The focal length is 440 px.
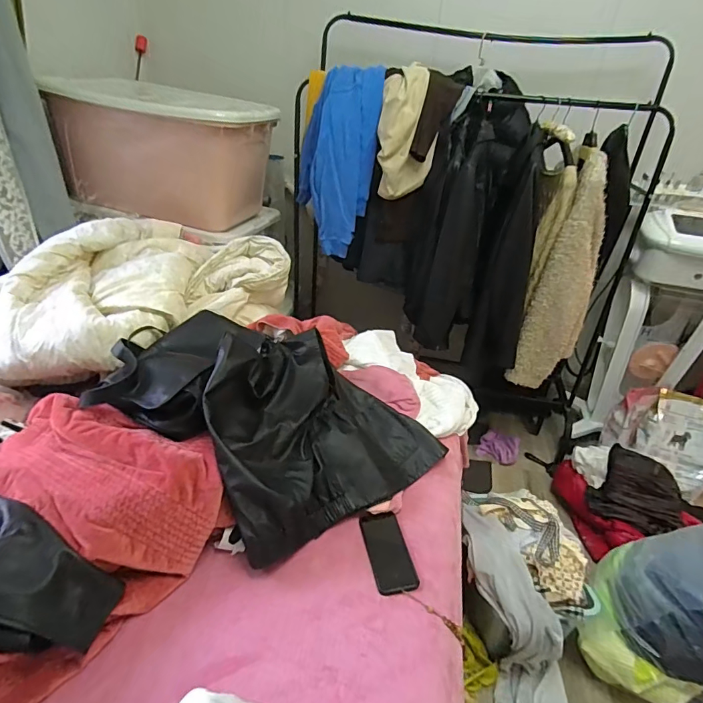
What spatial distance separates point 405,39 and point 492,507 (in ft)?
4.79

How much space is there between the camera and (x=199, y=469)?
31.30 inches

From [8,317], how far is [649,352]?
6.294 feet

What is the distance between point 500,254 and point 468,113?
43.3 centimetres

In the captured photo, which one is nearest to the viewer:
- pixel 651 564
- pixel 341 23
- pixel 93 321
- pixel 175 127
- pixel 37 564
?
pixel 37 564

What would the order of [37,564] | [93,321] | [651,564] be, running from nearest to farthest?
[37,564] < [93,321] < [651,564]

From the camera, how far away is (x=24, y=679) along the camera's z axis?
24.04 inches

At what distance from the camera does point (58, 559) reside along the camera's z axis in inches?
26.02

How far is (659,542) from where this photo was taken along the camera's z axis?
43.48 inches

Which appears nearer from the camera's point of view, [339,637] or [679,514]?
[339,637]

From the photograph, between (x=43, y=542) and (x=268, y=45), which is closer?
(x=43, y=542)

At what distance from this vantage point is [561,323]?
52.91 inches

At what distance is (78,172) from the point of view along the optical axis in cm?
135.7

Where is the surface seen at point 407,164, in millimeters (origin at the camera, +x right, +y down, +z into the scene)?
(166, -556, 1320)

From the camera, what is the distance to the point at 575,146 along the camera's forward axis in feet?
4.38

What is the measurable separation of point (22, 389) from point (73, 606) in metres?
0.71

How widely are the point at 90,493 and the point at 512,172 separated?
4.526 ft

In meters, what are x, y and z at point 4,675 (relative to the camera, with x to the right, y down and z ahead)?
(-0.471, 0.440, 0.603)

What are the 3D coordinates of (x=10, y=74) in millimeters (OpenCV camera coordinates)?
(-878, -713, 1142)

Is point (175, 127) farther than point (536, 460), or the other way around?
point (536, 460)

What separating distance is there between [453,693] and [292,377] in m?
0.65

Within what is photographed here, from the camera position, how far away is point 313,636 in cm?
70.8

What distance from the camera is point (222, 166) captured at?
4.249ft
